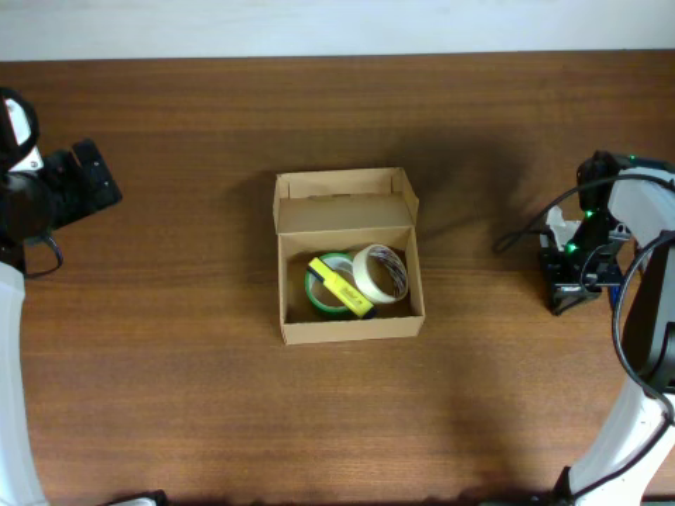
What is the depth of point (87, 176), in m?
0.627
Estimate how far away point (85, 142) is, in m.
0.627
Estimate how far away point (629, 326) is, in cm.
57.9
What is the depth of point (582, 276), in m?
0.836
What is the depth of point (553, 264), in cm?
86.0
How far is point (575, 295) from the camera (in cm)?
85.5
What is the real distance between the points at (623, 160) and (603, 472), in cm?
33.7
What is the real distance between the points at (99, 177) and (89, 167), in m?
0.013
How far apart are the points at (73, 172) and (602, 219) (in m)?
0.592
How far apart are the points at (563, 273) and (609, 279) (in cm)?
6.3
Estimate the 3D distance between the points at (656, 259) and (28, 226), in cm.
50.7
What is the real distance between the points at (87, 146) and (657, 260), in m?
0.533
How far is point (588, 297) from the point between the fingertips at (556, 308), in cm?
8.3
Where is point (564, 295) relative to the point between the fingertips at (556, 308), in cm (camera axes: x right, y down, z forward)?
-1.7, -2.4, -8.4
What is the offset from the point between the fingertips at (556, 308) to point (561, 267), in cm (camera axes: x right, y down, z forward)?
-2.0, -6.1, -8.0
